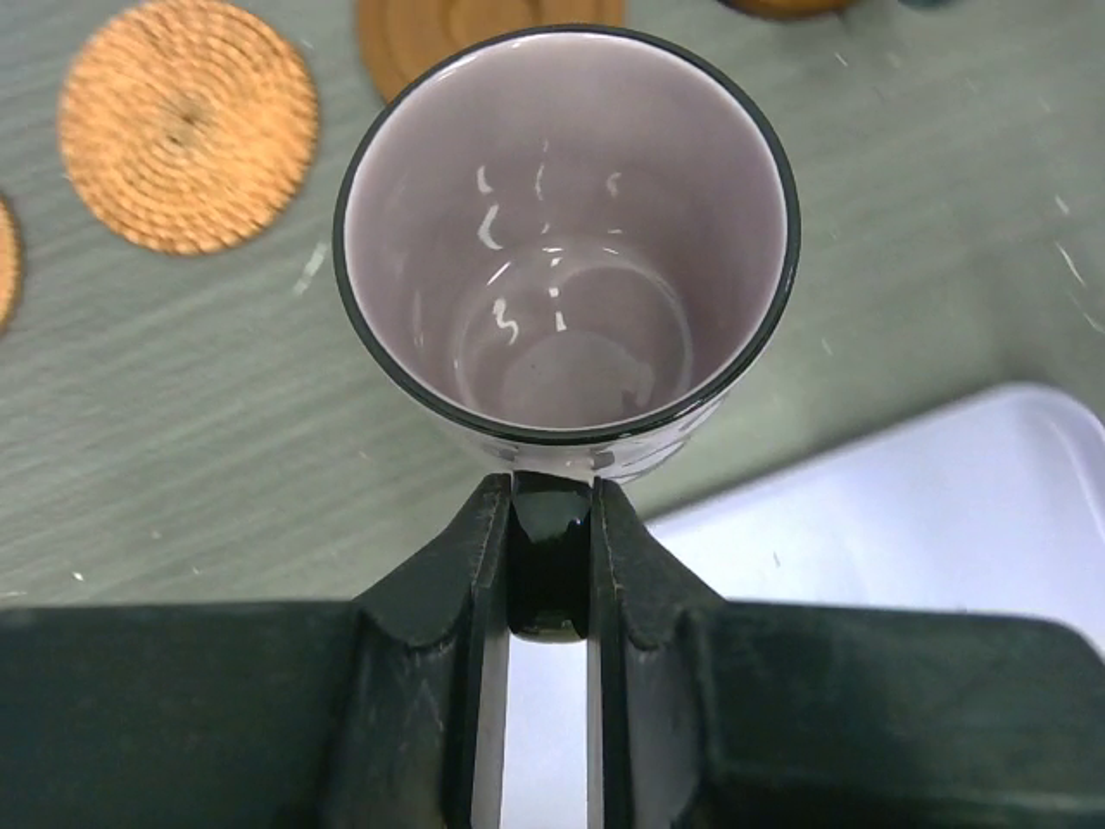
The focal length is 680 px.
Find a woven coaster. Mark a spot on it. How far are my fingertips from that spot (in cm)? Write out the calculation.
Where the fingertips would meet: at (542, 494), depth ≈ 14.9 cm
Woven coaster: at (190, 104), depth ≈ 27.6 cm
Forward = object depth - fingertip depth = 27.6 - 14.9 = 12.7 cm
Right of the fingertips ≈ -14.7 cm
Down from the fingertips ≈ -14.6 cm
Total distance = √(forward² + right² + down²) = √(12.7² + (-14.7)² + (-14.6)²) = 24.3 cm
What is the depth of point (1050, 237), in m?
0.274
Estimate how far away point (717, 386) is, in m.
0.120
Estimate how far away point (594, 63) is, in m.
0.137
